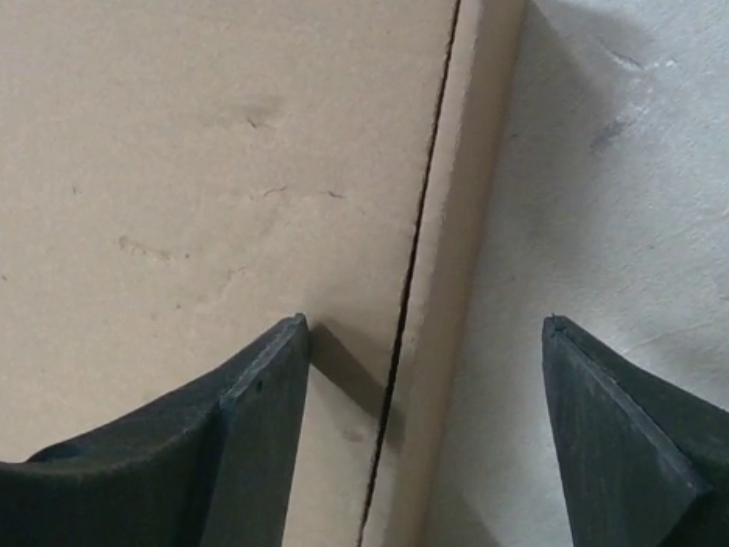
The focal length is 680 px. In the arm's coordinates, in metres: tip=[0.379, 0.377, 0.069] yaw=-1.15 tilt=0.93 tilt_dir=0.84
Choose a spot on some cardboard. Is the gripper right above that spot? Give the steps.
Cardboard: pixel (136, 92)
Where the gripper would land: (427, 314)
Offset right in the image ≈ -0.065 m
Offset up in the image ≈ 0.050 m
Image right, in the arm's axes = (cos(yaw), sin(yaw)) = (cos(-1.15), sin(-1.15)) = (0.408, -0.913)
Image up, in the arm's axes = (-sin(yaw), cos(yaw)) = (0.913, 0.408)
Move = offset right · image right + offset up · image up = -0.065 · (0.408, -0.913) + 0.050 · (0.913, 0.408) = (0.019, 0.080) m
Goal = tip + move = (0.379, 0.377) + (0.019, 0.080) = (0.398, 0.457) m
Length of the move = √(0.019² + 0.080²) = 0.082 m
Lined up (within 0.02 m)? 0.082 ≥ 0.02, so no
